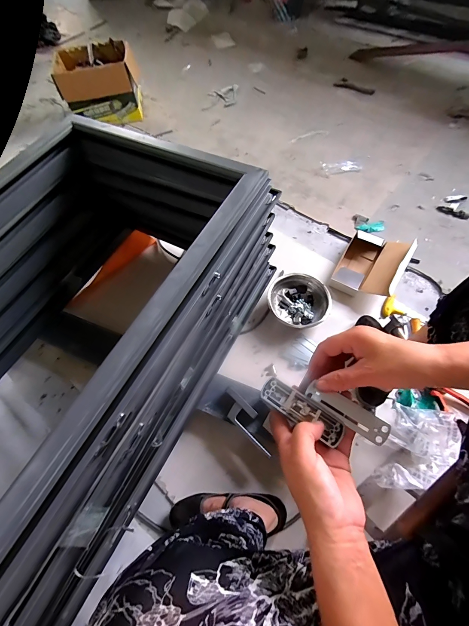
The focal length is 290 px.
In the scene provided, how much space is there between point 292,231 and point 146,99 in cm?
121.2

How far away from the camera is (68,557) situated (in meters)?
0.395

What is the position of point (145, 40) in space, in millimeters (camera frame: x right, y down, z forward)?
(-489, -1501, 1583)

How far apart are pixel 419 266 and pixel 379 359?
843 mm

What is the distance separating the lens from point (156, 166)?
0.675 metres

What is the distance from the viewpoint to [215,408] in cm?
71.6

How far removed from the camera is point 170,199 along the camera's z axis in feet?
2.458

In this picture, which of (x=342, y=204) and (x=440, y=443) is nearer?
(x=440, y=443)

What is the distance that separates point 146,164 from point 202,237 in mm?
339

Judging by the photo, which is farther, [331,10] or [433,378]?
[331,10]

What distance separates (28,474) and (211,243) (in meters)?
0.385

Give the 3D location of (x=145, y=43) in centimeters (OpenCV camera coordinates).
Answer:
(-47.9, -145.3, 155.1)

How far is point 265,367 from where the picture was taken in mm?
839

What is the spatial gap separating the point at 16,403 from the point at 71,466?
0.610 meters

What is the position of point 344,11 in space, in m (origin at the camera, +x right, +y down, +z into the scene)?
(0.745, -2.036, 1.944)

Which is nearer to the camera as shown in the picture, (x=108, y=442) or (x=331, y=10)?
(x=108, y=442)

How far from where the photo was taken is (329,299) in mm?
879

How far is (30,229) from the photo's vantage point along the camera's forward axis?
28.59 inches

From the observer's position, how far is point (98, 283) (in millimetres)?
960

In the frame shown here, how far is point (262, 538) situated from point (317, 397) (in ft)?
0.993

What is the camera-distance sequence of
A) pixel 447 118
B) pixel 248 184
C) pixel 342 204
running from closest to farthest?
pixel 248 184
pixel 342 204
pixel 447 118

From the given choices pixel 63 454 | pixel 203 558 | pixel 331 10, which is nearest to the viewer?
pixel 203 558

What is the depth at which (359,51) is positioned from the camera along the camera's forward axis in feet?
5.588
